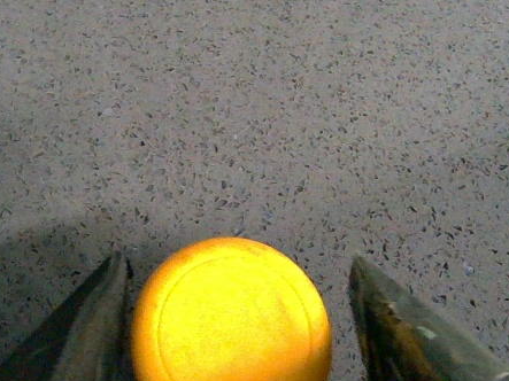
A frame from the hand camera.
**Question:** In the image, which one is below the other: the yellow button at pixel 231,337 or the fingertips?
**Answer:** the yellow button at pixel 231,337

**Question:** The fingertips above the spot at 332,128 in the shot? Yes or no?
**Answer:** no

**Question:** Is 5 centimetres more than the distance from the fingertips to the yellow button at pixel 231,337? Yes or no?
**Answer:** yes

